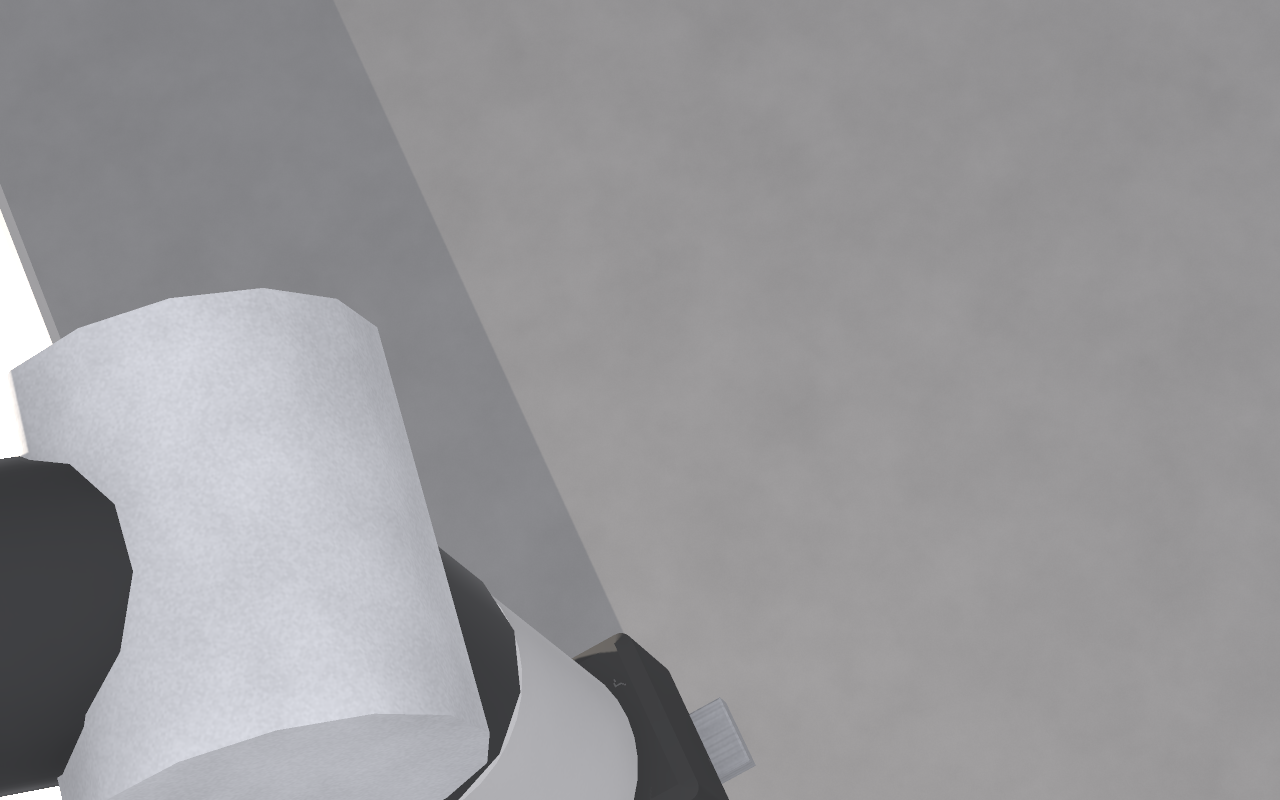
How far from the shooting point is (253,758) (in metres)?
0.48

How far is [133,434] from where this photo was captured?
1.619 feet

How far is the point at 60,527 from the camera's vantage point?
485mm

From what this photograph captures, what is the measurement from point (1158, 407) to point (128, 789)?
139.0cm

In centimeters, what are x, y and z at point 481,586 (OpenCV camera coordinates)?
(-3.1, 3.7, 57.8)

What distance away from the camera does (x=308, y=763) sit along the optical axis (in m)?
0.49

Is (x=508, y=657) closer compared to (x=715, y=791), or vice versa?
(x=508, y=657)

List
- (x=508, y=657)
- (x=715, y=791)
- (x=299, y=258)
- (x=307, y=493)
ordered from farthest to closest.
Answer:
(x=299, y=258)
(x=715, y=791)
(x=508, y=657)
(x=307, y=493)

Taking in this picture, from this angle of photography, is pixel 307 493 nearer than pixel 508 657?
Yes

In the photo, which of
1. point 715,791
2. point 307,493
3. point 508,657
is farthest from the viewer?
point 715,791

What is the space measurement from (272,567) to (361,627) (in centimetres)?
1.8

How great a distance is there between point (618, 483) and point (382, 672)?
1.35m

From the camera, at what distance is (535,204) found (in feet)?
6.28

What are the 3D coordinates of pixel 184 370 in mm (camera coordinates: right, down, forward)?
(-78, -5, 497)

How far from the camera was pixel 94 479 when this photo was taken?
493 mm

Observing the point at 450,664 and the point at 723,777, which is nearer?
the point at 450,664

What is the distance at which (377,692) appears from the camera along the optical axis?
0.48m

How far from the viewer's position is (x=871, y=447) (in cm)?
182.0

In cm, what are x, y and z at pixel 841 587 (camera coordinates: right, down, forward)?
(12.4, 11.5, 178.9)

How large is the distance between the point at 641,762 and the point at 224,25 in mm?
1420

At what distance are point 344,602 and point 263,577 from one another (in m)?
0.01

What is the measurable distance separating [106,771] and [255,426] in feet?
0.21

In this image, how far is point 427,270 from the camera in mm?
1906
